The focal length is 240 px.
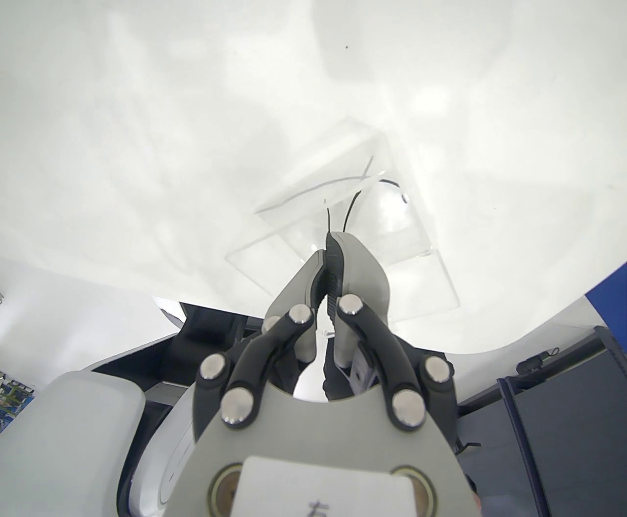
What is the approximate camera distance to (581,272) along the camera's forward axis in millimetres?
158

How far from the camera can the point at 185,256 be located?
0.584ft

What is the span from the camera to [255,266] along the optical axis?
178mm

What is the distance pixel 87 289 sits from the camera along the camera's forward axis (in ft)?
4.236

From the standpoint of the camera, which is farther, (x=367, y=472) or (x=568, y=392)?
(x=568, y=392)

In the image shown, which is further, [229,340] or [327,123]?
[229,340]

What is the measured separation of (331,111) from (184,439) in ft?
1.638

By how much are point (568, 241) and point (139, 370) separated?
752mm

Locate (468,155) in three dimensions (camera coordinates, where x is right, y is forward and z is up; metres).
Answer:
(0.068, 0.113, 0.044)

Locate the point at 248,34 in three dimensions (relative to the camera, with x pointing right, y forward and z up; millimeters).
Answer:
(-31, 87, 84)

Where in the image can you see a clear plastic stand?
(411, 235)

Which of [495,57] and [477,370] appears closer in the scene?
[495,57]

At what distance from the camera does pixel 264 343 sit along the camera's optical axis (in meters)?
0.074

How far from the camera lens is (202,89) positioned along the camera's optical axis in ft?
0.332

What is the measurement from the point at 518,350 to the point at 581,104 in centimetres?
187.0

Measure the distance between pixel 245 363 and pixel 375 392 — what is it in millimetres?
38

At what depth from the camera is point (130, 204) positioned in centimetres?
14.8

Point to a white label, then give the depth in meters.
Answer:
(325, 489), 0.043 meters

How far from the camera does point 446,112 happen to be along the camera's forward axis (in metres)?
0.101
